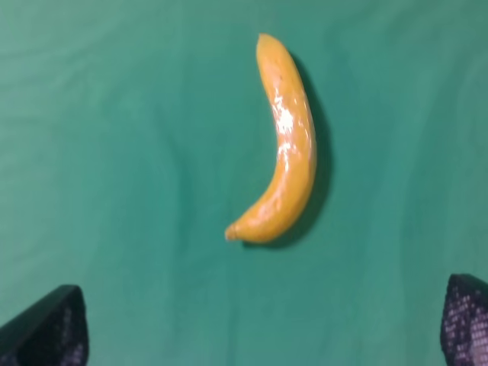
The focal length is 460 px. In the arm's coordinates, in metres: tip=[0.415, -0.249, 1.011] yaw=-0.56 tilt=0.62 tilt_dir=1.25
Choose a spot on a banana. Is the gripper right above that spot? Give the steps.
Banana: pixel (277, 210)
Where the gripper would land: (303, 290)
Offset right in the image: about -0.018 m
Offset up in the image: about 0.062 m
Image right, in the arm's axes = (cos(yaw), sin(yaw)) = (cos(-0.56), sin(-0.56)) = (0.847, -0.531)
Image up, in the arm's axes = (-sin(yaw), cos(yaw)) = (0.531, 0.847)
Move = offset right * image right + offset up * image up = -0.018 * (0.847, -0.531) + 0.062 * (0.531, 0.847) = (0.018, 0.062) m
New position = tip + move = (0.415, -0.249) + (0.018, 0.062) = (0.433, -0.187) m
Length of the move = sqrt(0.018^2 + 0.062^2) = 0.065 m
Lined up (within 0.02 m)? 0.065 >= 0.02, so no
